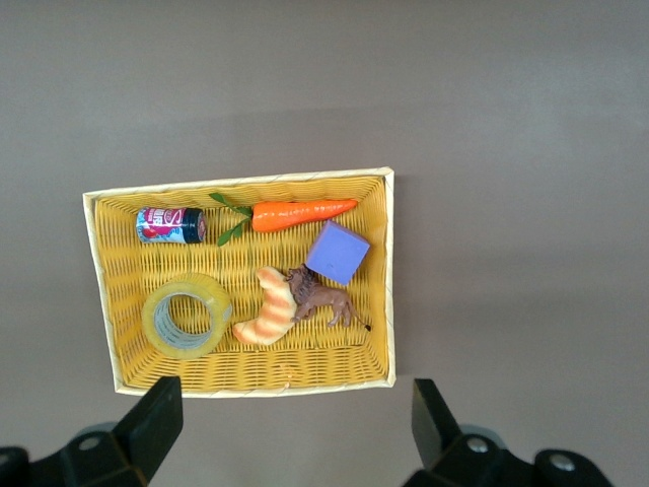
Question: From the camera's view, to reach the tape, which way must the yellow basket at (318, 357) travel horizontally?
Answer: left

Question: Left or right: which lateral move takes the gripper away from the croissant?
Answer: right

